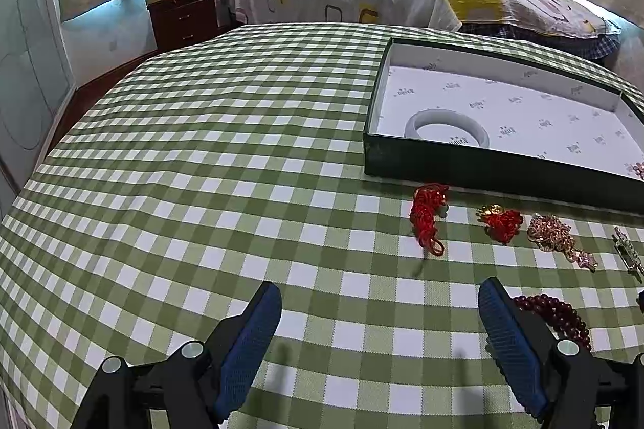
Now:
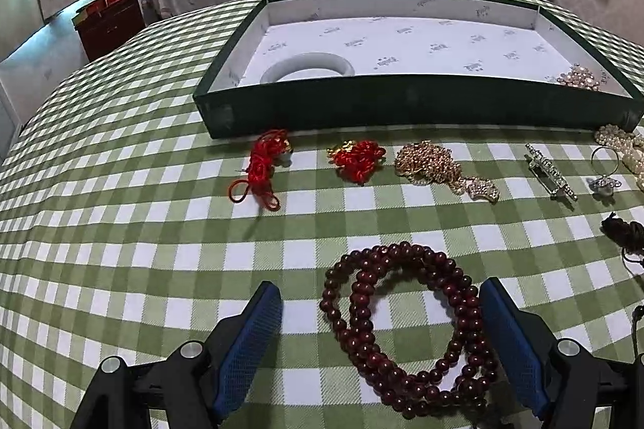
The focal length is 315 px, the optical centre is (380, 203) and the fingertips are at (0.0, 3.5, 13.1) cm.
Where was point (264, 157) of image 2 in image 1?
[430, 207]
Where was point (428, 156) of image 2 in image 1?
[555, 229]
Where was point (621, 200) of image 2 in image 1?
out of view
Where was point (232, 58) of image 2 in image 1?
[379, 98]
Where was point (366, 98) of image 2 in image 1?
[509, 172]
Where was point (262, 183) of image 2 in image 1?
[432, 231]
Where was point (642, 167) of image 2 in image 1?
out of view
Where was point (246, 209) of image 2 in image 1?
[412, 250]
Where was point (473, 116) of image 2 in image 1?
[577, 197]
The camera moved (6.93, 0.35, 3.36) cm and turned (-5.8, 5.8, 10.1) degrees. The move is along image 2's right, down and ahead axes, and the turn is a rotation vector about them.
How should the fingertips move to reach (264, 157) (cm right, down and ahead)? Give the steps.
In image 1: (430, 207)
Lens distortion: small
Corrected for the turn = (430, 207) rotated by (5.8, -5.8, -10.1) degrees = (395, 169)
Disparity in x = 395 − 264 = 131 px
Pixels from centre = 395 − 380 = 15 px
Depth = (focal length × move right − pixels from centre × move ahead) / disparity = (315 × 6.93 − 15 × 3.36) / 131 = (2182.95 − 50.4) / 131 = 2132.55 / 131 = 16.3 cm
Right of the camera ≈ -6.4 cm
Down from the camera ≈ -2.6 cm
Offset = (right, down, depth) − fingertips = (-6.4, -2.6, 16.3) − (0.0, 3.5, 13.1) = (-6.4, -6.1, 3.2) cm
Between the fingers? no
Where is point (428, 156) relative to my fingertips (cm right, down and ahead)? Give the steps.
In image 1: (555, 229)
Lens distortion: too large to triangulate
Depth by eye ≈ 16.0 cm
Right of the camera = (x − centre x) × depth / focal length = (428 − 380) × 16.0 / 315 = 2.4 cm
Down from the camera = (y − centre y) × depth / focal length = (156 − 203) × 16.0 / 315 = -2.4 cm
Offset = (right, down, depth) − fingertips = (2.4, -2.4, 16.0) − (0.0, 3.5, 13.1) = (2.4, -5.9, 2.9) cm
Between the fingers? no
